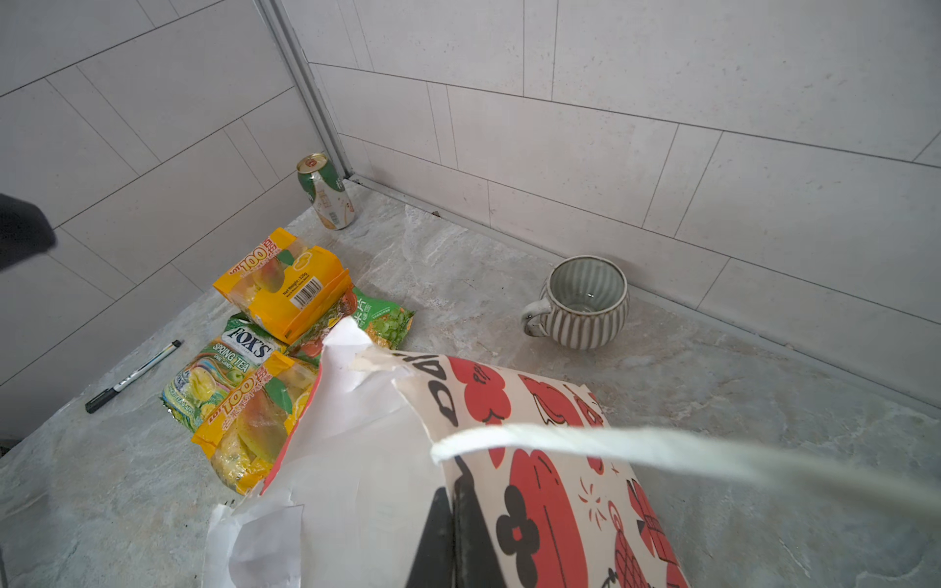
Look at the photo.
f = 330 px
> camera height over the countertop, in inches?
around 15.2 inches
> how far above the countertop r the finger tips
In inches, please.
around 11.0 inches
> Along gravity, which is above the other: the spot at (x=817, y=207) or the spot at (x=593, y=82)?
the spot at (x=593, y=82)
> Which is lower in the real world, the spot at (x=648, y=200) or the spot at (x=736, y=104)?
the spot at (x=648, y=200)
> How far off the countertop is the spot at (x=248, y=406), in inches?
around 2.5 inches
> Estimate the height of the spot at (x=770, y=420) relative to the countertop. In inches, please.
around 0.0 inches
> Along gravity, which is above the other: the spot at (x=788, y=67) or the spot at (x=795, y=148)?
the spot at (x=788, y=67)
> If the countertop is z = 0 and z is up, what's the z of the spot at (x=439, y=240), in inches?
around 0.0 inches
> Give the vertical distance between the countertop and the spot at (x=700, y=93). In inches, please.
around 8.6 inches
